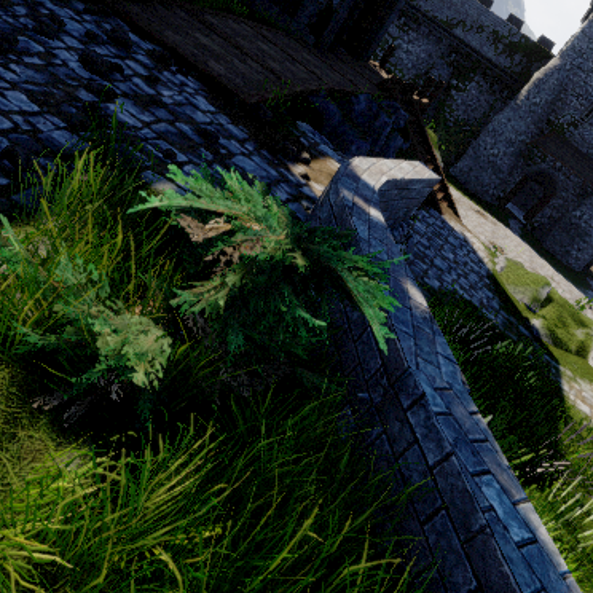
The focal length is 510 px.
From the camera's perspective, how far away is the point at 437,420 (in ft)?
8.90

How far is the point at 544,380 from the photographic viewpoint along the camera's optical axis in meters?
11.4

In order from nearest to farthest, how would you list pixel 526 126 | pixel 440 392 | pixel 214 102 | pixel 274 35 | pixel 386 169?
pixel 440 392
pixel 386 169
pixel 214 102
pixel 274 35
pixel 526 126

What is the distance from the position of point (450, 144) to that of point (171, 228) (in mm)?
42636

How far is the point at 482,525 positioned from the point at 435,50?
147ft

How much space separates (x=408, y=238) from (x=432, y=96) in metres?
19.7

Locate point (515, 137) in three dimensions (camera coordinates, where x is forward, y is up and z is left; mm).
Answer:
(37121, 11388, -15749)

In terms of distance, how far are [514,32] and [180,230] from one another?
1674 inches

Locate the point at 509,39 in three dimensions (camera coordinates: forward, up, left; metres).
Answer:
(38.34, 19.05, -15.74)

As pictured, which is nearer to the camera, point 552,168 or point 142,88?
point 142,88

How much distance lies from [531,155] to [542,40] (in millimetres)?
10792

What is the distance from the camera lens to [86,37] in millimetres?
6065

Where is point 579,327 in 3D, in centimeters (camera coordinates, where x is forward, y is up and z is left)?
(1538, -94, -846)

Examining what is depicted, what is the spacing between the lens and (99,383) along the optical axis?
8.03ft

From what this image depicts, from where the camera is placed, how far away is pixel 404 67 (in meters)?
42.1

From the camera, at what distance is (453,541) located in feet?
7.92

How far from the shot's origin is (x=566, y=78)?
35.5 m

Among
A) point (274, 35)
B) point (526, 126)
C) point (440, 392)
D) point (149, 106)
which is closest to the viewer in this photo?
point (440, 392)

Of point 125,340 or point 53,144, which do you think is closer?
point 125,340

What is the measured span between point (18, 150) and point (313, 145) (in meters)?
5.13

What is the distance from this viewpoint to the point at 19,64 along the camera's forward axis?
4.76 m

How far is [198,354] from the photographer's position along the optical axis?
280cm

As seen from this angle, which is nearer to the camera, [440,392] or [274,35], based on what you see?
[440,392]
